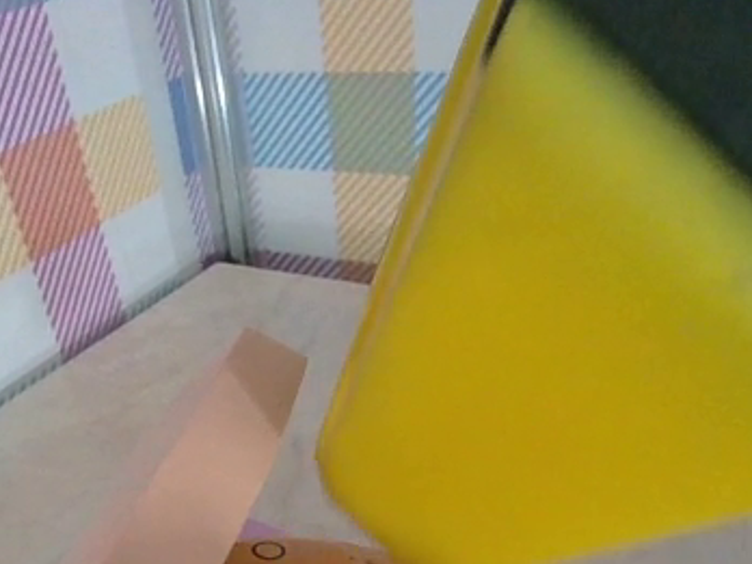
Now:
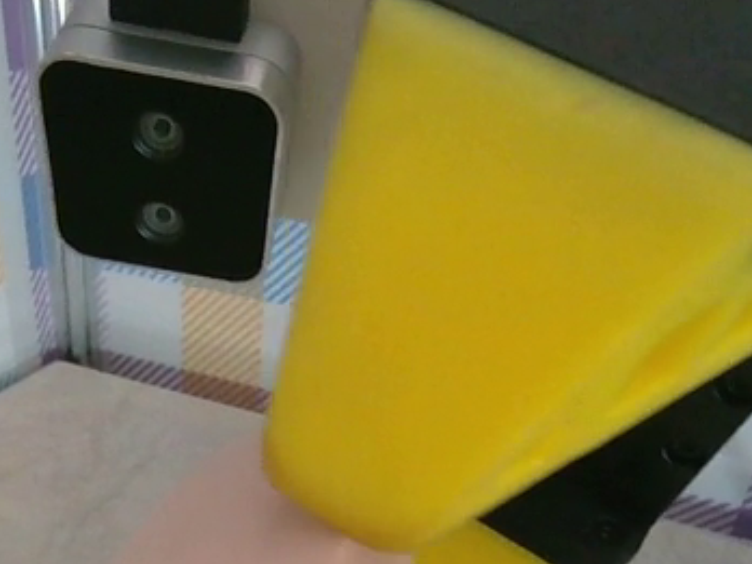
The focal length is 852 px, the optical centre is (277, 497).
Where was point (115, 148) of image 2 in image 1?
moved
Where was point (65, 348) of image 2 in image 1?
[224, 251]
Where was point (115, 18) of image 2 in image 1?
out of view
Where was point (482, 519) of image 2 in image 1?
hidden
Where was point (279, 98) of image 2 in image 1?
out of view
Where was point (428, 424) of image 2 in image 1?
moved
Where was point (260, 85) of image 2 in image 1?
out of view
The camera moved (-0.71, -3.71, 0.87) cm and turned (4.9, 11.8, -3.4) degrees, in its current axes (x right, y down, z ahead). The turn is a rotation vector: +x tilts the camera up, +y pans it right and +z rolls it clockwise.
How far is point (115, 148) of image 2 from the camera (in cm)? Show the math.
Same point in image 1: it moved, so can't triangulate
Depth ≈ 14.8 cm
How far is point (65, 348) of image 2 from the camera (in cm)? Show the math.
Same point in image 1: (224, 251)
Lens distortion: small
Corrected for the turn = (224, 251) rotated by (-4.9, -11.8, 3.4) degrees = (59, 314)
Parallax in y = 314 − 348 = -34 px
Pixels from centre = 314 − 497 = -183 px
Depth = (focal length × move down − pixels from centre × move ahead) ÷ parallax = (852 × (-3.71) − (-183) × 0.87) ÷ (-34) = (-3160.92 − (-159.21)) ÷ (-34) = -3001.71 ÷ (-34) = 88.3 cm
